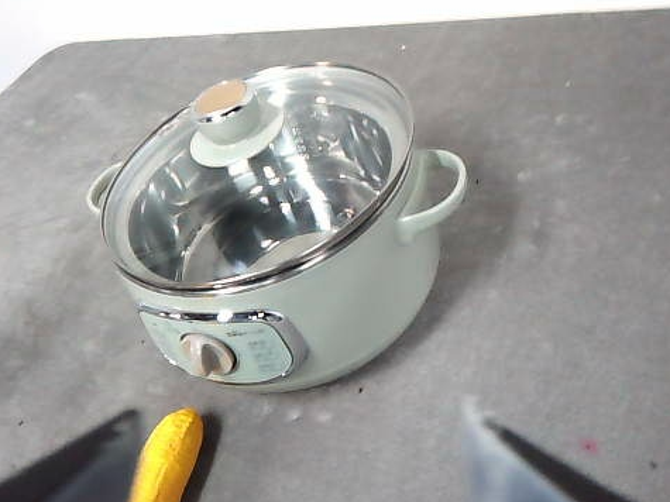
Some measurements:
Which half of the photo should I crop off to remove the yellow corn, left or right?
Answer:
Left
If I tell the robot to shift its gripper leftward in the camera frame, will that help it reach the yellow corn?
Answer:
Yes
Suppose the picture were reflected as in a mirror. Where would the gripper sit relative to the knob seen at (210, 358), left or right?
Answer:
Left
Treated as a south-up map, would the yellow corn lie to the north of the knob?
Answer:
Yes
